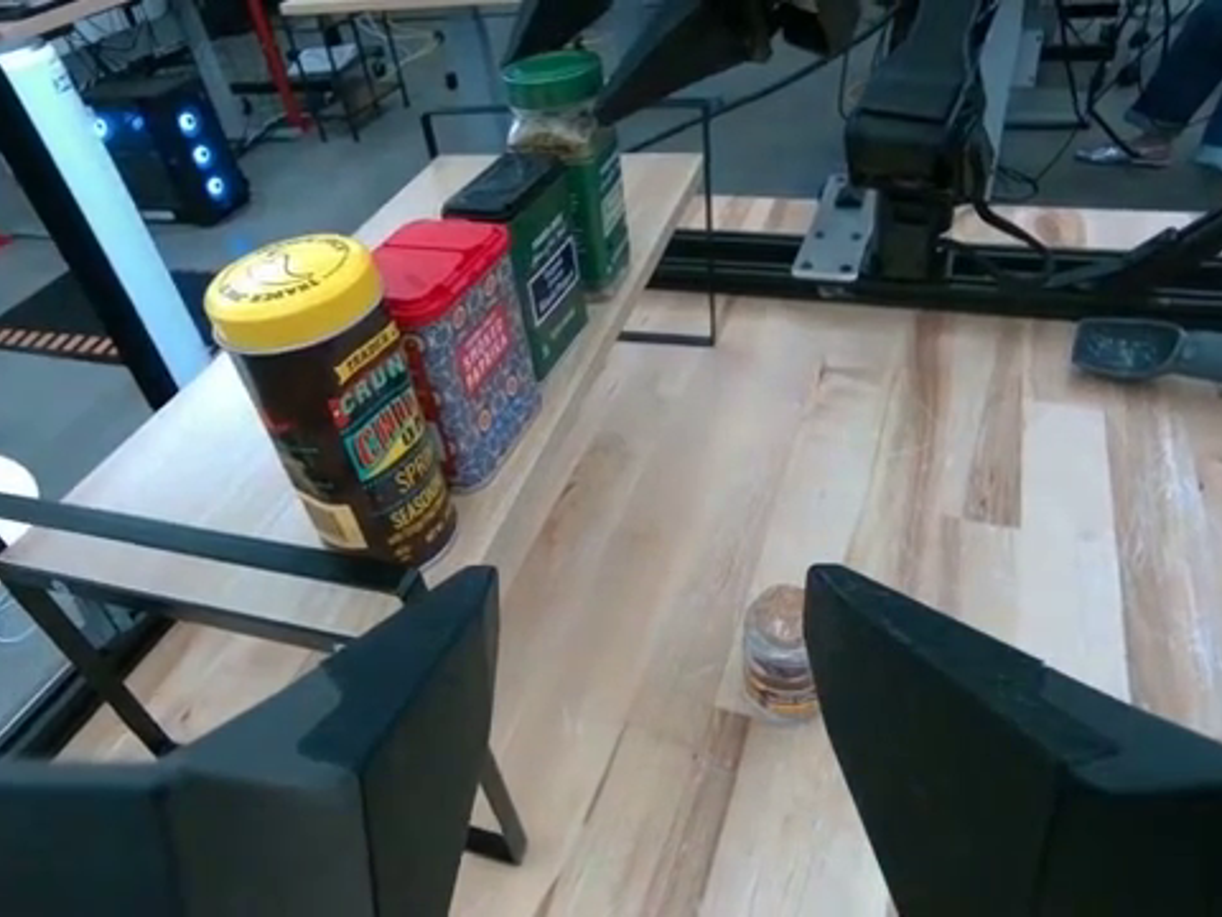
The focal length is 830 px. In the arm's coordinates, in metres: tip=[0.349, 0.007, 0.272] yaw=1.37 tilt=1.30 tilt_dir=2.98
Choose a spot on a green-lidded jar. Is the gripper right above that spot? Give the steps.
Green-lidded jar: pixel (551, 80)
Where the gripper would land: below the image
Offset right in the image ≈ -0.027 m
Offset up in the image ≈ 0.298 m
Image right, in the arm's axes = (cos(yaw), sin(yaw)) = (cos(1.37), sin(1.37)) = (0.199, 0.980)
Image up, in the arm's axes = (-sin(yaw), cos(yaw)) = (-0.980, 0.199)
Move = offset right × image right + offset up × image up = -0.027 × (0.199, 0.980) + 0.298 × (-0.980, 0.199) = (-0.297, 0.033) m
Goal = tip + move = (0.349, 0.007) + (-0.297, 0.033) = (0.052, 0.040) m
Distance to move = √((-0.297)² + 0.033²) = 0.299 m
Lined up (within 0.02 m)? 0.299 ≥ 0.02, so no
